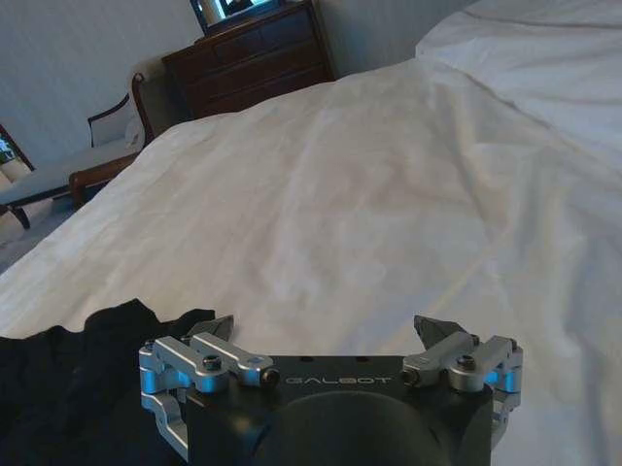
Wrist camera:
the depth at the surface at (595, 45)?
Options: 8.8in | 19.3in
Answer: 19.3in
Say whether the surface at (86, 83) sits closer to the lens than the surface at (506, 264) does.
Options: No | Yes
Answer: No
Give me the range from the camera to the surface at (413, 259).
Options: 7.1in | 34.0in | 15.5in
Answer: 15.5in
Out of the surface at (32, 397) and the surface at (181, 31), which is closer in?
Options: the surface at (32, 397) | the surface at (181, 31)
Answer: the surface at (32, 397)
